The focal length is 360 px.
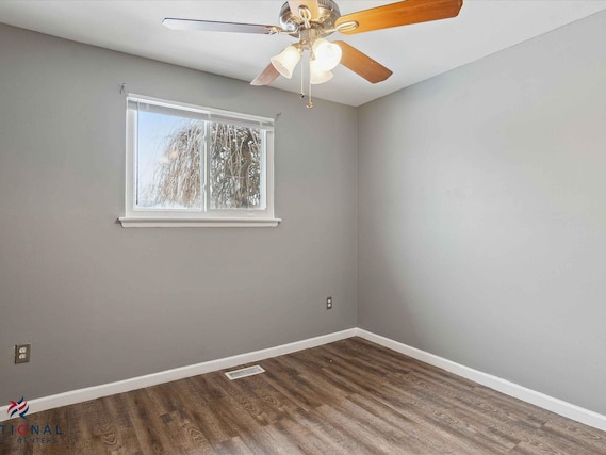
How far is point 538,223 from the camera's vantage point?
7.74 feet

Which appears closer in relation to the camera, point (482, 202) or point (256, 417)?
point (256, 417)

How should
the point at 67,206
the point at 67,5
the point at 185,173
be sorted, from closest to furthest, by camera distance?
the point at 67,5, the point at 67,206, the point at 185,173

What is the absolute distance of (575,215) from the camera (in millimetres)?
2188

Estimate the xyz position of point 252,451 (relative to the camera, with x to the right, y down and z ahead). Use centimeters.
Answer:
(-26, 118, 191)

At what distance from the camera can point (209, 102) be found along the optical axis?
9.57ft

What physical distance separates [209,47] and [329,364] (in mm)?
2604

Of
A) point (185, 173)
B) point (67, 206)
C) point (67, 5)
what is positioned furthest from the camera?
point (185, 173)

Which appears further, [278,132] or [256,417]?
[278,132]

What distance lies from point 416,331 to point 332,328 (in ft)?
2.79

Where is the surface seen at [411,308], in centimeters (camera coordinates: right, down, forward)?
(97, 72, 322)

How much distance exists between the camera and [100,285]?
248 centimetres

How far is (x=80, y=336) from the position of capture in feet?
7.90

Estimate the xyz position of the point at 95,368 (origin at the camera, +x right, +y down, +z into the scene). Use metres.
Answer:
(-1.41, 0.95, 2.46)

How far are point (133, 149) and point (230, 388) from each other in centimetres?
186

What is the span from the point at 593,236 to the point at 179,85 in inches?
117

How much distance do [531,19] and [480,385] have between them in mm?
2449

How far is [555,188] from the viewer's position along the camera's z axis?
89.6 inches

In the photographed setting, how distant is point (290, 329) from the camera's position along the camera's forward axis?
11.0 feet

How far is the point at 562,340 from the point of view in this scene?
225 cm

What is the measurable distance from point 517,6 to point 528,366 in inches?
87.4

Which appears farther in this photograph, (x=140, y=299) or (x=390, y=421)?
(x=140, y=299)

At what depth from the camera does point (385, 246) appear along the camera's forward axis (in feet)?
11.4
